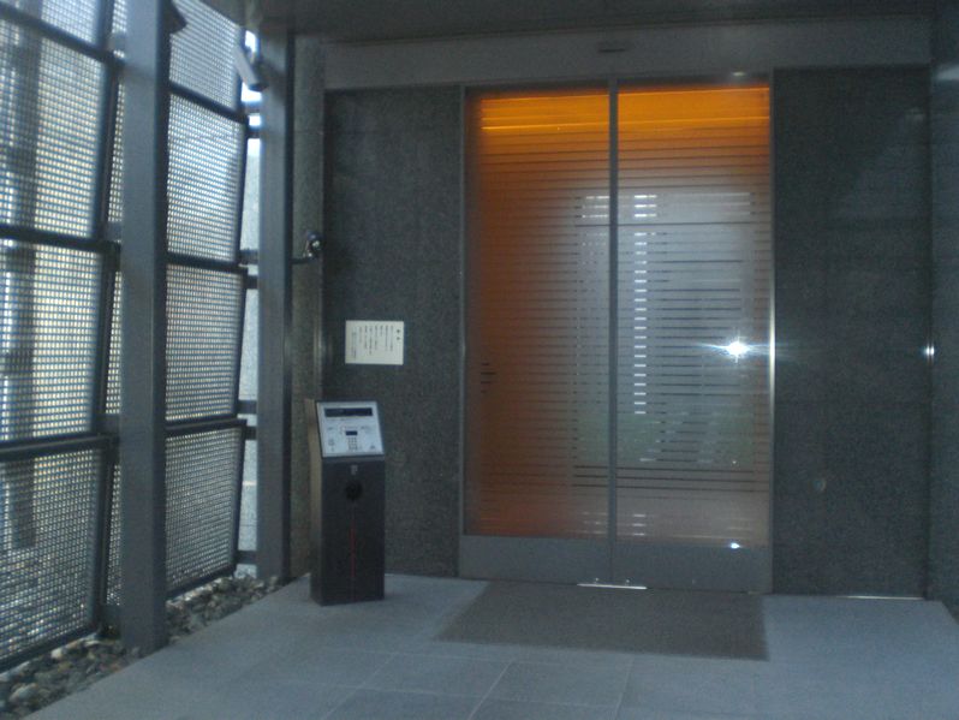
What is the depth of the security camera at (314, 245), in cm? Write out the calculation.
Edges: (312, 231), (312, 259)
True size: about 18.2 cm
Size in pixels = 259 - 231 = 28 px
Focal length: about 1050 px
Distance from the camera = focal length * true size / size in pixels = 1050 * 18.2 / 28 = 682.5 cm
